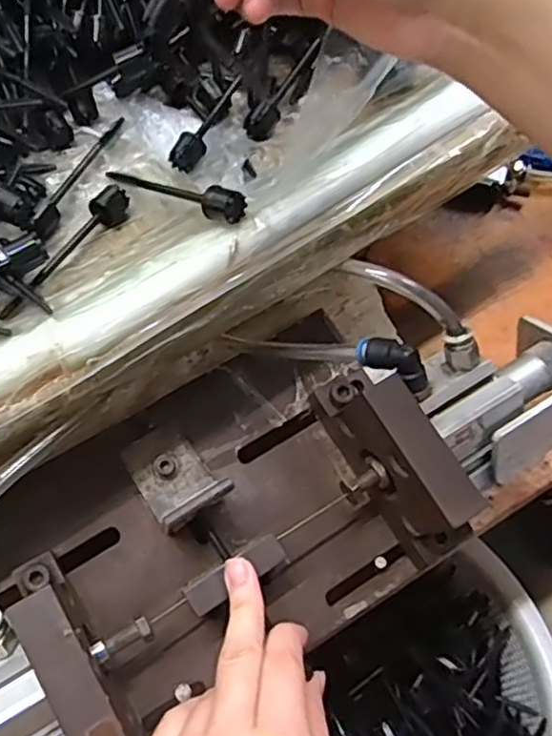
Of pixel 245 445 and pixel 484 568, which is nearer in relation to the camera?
pixel 245 445

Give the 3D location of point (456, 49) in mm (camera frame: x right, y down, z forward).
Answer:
(63, -113, 245)

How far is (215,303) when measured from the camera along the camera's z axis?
299 millimetres

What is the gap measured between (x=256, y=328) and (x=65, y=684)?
216 mm

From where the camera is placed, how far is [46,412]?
27.3 cm

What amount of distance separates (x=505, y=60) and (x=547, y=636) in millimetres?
439

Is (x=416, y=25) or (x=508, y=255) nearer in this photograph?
(x=416, y=25)

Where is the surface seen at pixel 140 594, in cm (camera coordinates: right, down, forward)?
(-6.8, 11.3, 32.9)

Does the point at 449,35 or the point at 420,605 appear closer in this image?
the point at 449,35

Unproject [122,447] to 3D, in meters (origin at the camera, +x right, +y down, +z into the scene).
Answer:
(-0.080, 0.041, 0.342)

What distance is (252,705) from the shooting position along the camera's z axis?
0.244 meters

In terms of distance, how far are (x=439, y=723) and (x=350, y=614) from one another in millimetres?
186

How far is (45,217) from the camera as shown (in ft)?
1.039

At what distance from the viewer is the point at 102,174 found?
0.342 metres

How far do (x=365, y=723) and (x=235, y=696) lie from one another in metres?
0.231

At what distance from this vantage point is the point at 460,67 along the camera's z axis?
0.251 meters

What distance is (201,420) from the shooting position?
0.358 metres

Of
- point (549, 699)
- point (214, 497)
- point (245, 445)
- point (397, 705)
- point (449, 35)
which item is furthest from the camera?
point (549, 699)

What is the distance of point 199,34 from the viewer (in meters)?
0.363

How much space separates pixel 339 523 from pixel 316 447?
42mm

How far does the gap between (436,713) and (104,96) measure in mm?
449

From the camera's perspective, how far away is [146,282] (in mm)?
284

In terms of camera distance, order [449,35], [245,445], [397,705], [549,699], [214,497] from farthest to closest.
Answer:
[549,699] > [397,705] > [245,445] > [214,497] > [449,35]
